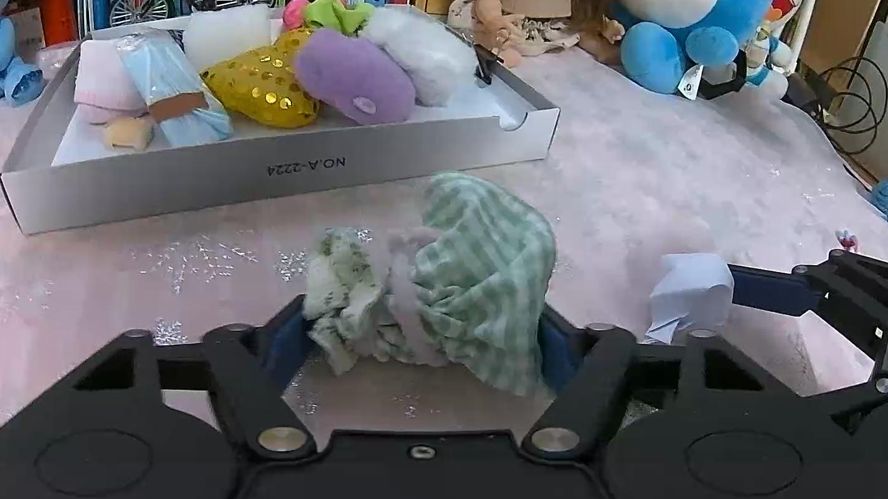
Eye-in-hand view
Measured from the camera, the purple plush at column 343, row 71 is 24.8 centimetres away.
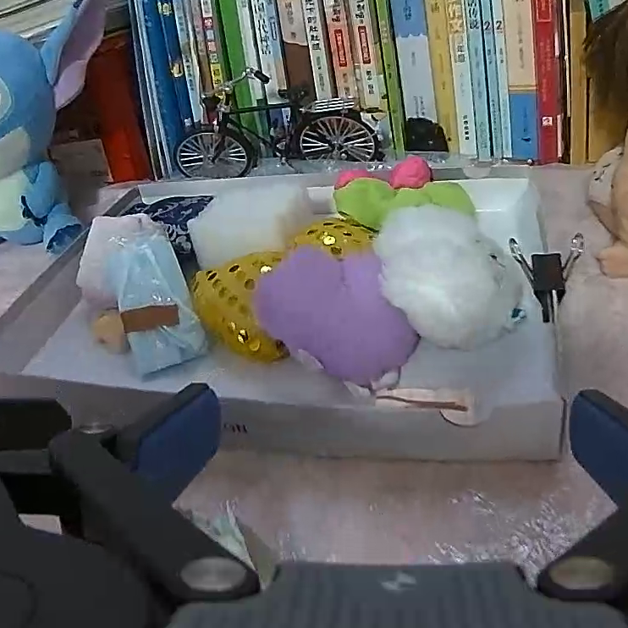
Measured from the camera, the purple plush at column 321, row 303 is 28.9 centimetres away.
